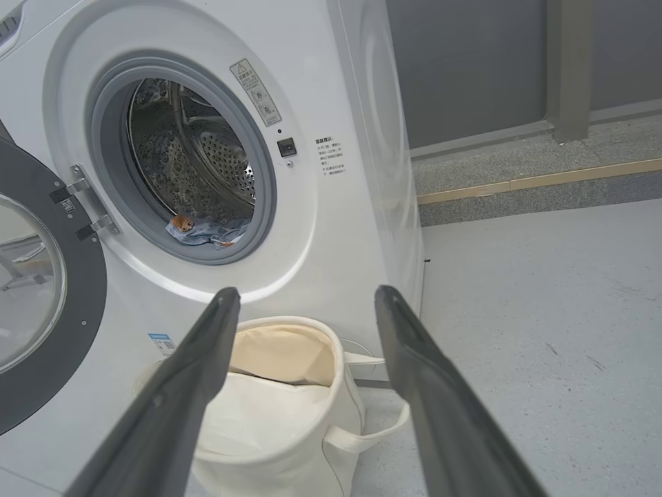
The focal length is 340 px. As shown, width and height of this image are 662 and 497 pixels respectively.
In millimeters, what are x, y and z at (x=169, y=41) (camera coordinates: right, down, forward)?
(-204, -261, 408)

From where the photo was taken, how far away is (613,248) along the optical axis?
0.82 meters

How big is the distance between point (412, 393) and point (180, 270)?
636 millimetres

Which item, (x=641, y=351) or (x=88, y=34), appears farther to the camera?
(x=641, y=351)

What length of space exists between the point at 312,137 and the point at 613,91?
1.24 meters

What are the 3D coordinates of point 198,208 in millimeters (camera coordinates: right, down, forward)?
(-340, -104, 849)

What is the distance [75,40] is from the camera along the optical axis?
1.426 feet

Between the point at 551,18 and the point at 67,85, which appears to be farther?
the point at 551,18

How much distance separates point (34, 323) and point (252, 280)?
1.120ft

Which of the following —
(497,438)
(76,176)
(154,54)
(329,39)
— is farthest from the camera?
(76,176)

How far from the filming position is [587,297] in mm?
712

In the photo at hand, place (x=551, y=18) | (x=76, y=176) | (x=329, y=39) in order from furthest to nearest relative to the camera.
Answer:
(x=551, y=18) → (x=76, y=176) → (x=329, y=39)

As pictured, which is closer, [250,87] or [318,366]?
[250,87]

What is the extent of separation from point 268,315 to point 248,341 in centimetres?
5.7

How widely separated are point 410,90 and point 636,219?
2.538ft

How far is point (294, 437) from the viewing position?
368 mm

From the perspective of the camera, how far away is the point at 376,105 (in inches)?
19.80

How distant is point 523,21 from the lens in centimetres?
107.7

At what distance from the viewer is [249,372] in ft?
2.07

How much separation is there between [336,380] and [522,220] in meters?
0.86

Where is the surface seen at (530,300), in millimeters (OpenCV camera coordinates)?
(423, 111, 749)

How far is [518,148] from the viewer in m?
1.20

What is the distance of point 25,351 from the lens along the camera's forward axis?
47.1 cm
